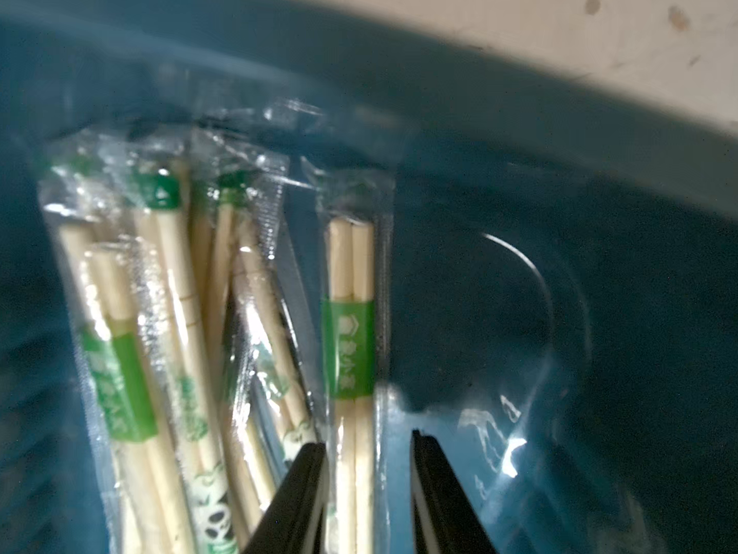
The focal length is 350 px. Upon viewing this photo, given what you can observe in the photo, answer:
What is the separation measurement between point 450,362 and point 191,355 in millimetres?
70

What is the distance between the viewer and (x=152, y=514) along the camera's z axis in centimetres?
8.9

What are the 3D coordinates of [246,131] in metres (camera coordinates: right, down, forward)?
(-0.029, -0.033, 0.082)

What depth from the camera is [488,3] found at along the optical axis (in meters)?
0.079

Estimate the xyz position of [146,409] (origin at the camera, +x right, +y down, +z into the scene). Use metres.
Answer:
(-0.053, 0.029, 0.081)

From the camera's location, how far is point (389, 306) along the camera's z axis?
0.319ft

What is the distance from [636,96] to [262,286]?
10.4 cm

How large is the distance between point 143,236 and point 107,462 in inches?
3.06

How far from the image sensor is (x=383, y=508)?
11.5 centimetres

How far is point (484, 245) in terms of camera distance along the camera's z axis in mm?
94

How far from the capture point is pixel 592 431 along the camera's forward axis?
0.094 meters

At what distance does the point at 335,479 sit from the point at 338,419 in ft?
0.062

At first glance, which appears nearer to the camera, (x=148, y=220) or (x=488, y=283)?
(x=148, y=220)

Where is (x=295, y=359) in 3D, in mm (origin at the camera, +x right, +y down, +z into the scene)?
(-20, 21, 96)

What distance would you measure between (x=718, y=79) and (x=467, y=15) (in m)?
0.066

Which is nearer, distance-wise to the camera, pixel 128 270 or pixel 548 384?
pixel 128 270

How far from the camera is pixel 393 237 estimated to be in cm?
9.2

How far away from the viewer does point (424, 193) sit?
8.9 cm

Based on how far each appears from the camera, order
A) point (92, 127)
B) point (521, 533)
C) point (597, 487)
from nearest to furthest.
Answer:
1. point (92, 127)
2. point (597, 487)
3. point (521, 533)

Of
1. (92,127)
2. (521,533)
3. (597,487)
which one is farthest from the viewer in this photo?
(521,533)

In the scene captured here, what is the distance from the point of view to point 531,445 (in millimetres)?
111

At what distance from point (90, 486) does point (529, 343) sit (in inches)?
5.60

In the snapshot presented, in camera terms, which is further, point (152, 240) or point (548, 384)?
point (548, 384)
